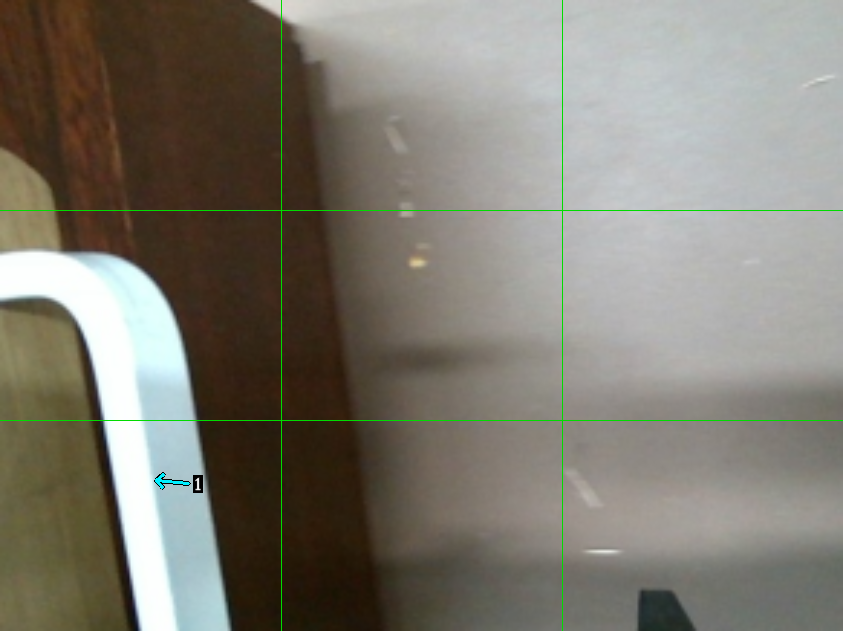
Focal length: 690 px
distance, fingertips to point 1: 77 millimetres
